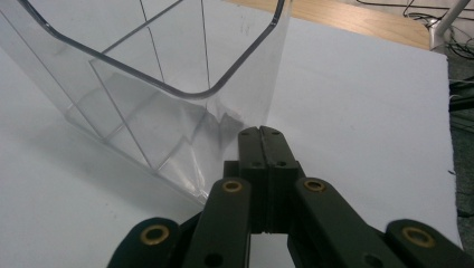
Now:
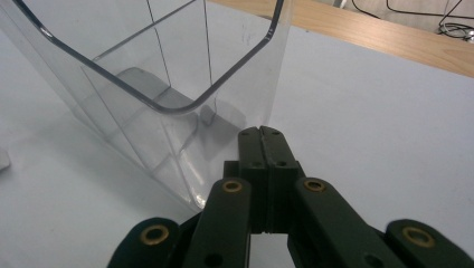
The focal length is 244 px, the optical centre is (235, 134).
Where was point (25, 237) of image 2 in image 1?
out of view
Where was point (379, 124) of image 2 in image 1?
[290, 76]
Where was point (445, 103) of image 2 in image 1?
[350, 58]
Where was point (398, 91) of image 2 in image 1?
[312, 50]
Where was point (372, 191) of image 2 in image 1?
[274, 127]
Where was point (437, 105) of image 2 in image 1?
[343, 60]
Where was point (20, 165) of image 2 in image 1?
out of view
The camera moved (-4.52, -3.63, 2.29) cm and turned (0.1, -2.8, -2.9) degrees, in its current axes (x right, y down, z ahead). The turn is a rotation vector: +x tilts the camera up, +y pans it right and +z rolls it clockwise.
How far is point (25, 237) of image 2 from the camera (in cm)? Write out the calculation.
Match in image 1: out of view, so can't triangulate
Estimated depth ~ 12.3 cm
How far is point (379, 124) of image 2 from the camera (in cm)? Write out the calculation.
Match in image 1: (290, 76)
Lens distortion: small
Corrected for the turn = (290, 76) rotated by (-0.1, 2.8, 2.9) degrees = (306, 79)
Parallax in x = 306 - 379 = -73 px
Pixels from centre = 306 - 235 = 71 px
Depth = (focal length * move right - pixels from centre * move ahead) / parallax = (244 * (-4.52) - 71 * 2.29) / (-73) = (-1102.88 - 162.59) / (-73) = -1265.47 / (-73) = 17.3 cm
